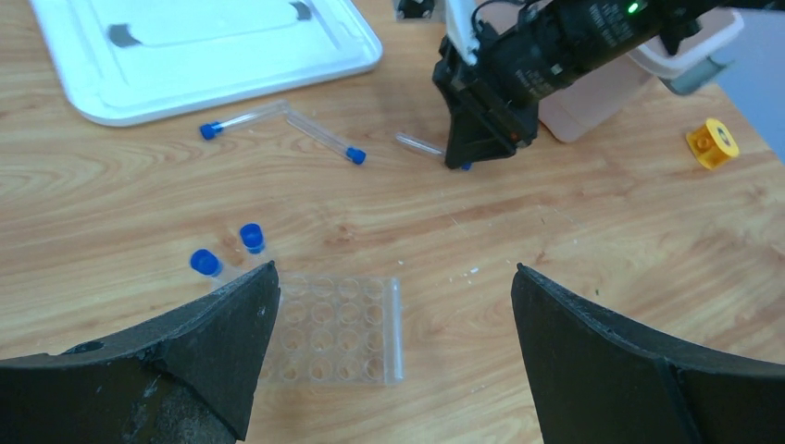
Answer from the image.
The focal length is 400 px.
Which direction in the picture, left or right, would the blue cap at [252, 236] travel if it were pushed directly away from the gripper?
left

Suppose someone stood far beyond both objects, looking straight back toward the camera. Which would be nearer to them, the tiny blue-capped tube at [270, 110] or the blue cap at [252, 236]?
the tiny blue-capped tube

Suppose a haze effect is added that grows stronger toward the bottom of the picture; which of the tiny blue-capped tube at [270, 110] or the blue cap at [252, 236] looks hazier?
the blue cap

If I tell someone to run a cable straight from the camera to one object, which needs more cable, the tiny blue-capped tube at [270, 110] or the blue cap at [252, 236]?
the tiny blue-capped tube

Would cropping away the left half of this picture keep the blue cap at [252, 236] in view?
no

